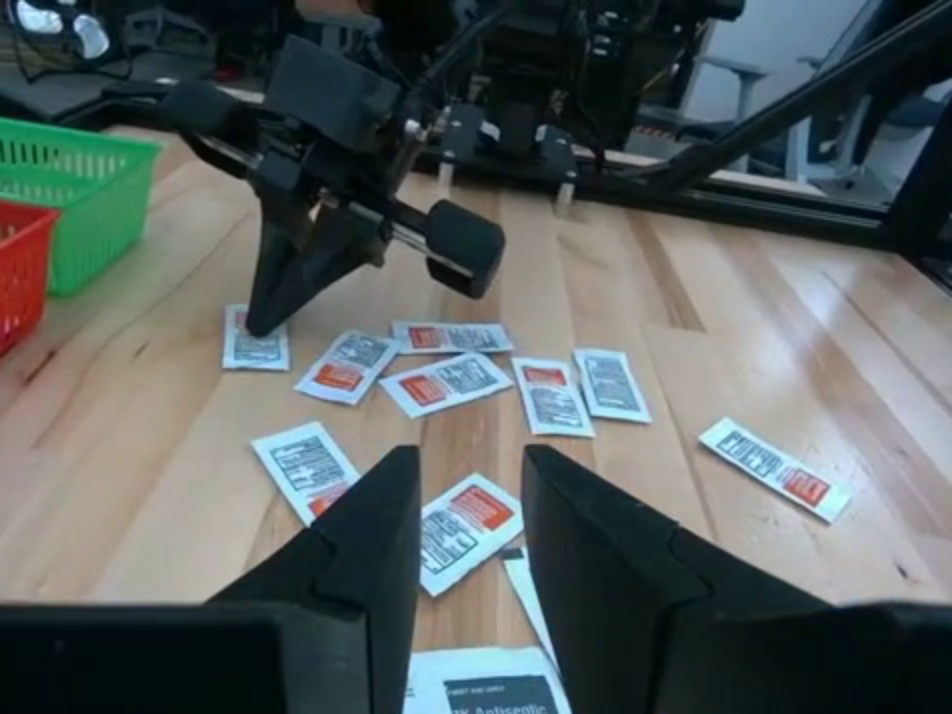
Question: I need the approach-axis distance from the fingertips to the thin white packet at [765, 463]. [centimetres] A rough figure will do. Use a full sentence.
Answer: Looking down the gripper's axis, the fingertips are behind the thin white packet at [765, 463] by 17 cm.

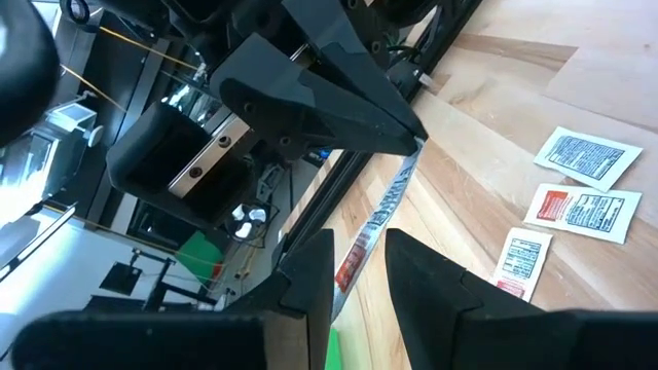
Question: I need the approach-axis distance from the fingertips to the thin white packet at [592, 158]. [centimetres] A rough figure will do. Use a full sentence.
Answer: Looking down the gripper's axis, the fingertips are behind the thin white packet at [592, 158] by 11 cm.

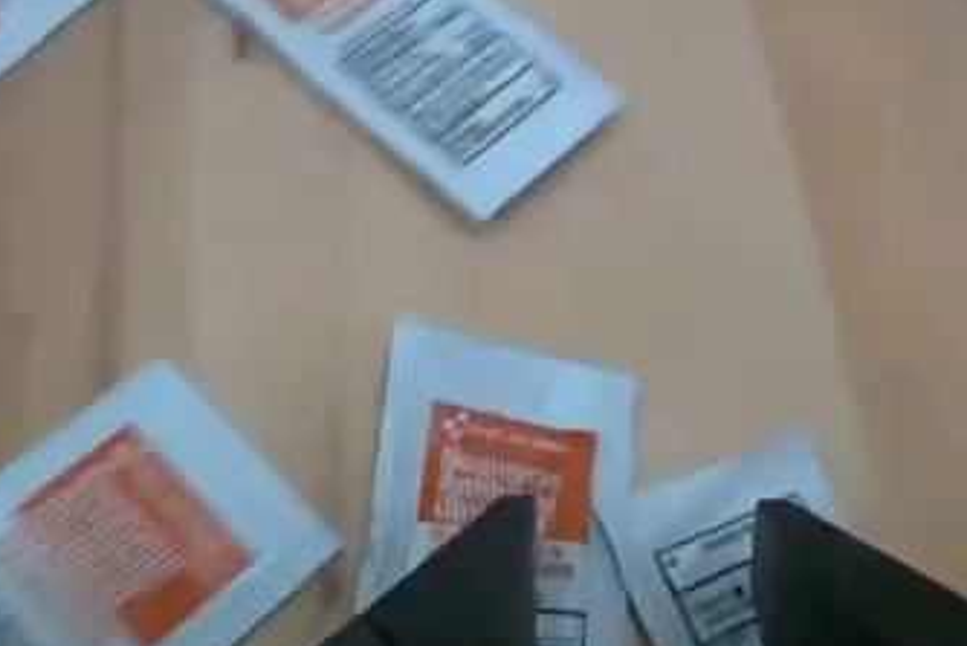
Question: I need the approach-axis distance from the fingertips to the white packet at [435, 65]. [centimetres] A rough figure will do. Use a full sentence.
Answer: Looking down the gripper's axis, the fingertips are behind the white packet at [435, 65] by 5 cm.

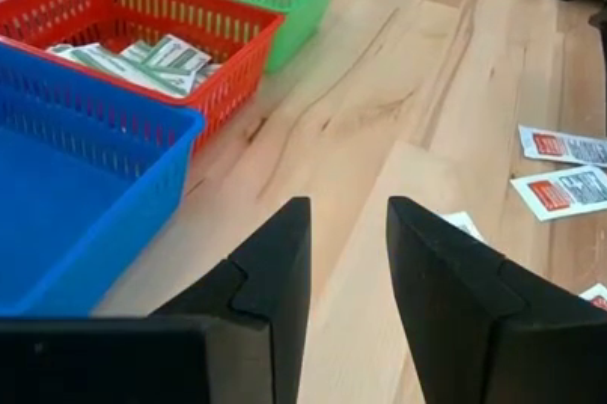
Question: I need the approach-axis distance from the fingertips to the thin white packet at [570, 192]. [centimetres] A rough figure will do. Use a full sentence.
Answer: Looking down the gripper's axis, the fingertips are behind the thin white packet at [570, 192] by 16 cm.

